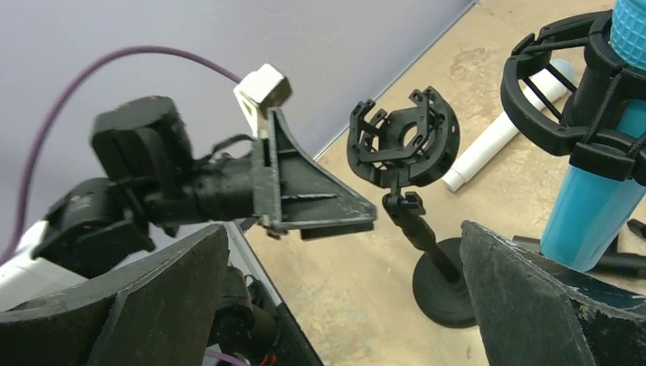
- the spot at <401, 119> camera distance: 0.396 m.
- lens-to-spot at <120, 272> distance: 0.097 m.
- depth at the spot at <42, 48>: 0.534 m.
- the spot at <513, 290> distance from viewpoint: 0.098 m.
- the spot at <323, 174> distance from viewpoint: 0.326 m.
